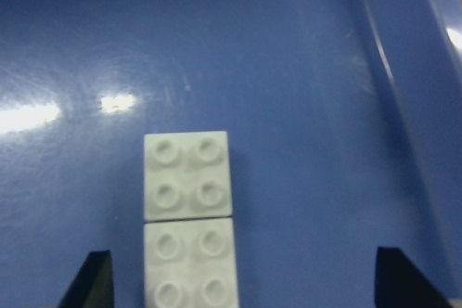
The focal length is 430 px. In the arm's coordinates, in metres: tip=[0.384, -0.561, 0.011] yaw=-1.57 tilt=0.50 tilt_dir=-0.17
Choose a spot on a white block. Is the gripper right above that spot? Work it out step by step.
White block: pixel (190, 265)
Going straight down, the gripper lands at: (236, 260)
Offset right in the picture ≈ -0.019 m
Offset up in the picture ≈ -0.002 m
Picture right, in the arm's axes = (cos(yaw), sin(yaw)) = (cos(-1.57), sin(-1.57)) = (0.001, -1.000)
Picture up, in the arm's axes = (-sin(yaw), cos(yaw)) = (1.000, 0.001)
Move = offset right · picture right + offset up · picture up = -0.019 · (0.001, -1.000) + (-0.002) · (1.000, 0.001) = (-0.002, 0.019) m
New position = tip + move = (0.384, -0.561) + (-0.002, 0.019) = (0.382, -0.542) m
Length of the move = √((-0.002)² + 0.019²) = 0.019 m
Lined up (within 0.02 m)? 0.019 < 0.02, so yes
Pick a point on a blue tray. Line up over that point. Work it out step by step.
Blue tray: pixel (91, 16)
Going straight down, the gripper lands at: (236, 260)
Offset right in the picture ≈ -0.065 m
Offset up in the picture ≈ 0.110 m
Picture right, in the arm's axes = (cos(yaw), sin(yaw)) = (cos(-1.57), sin(-1.57)) = (0.001, -1.000)
Picture up, in the arm's axes = (-sin(yaw), cos(yaw)) = (1.000, 0.001)
Move = offset right · picture right + offset up · picture up = -0.065 · (0.001, -1.000) + 0.110 · (1.000, 0.001) = (0.110, 0.065) m
New position = tip + move = (0.384, -0.561) + (0.110, 0.065) = (0.494, -0.496) m
Length of the move = √(0.110² + 0.065²) = 0.128 m
Lined up already (within 0.02 m)? 0.128 ≥ 0.02, so no
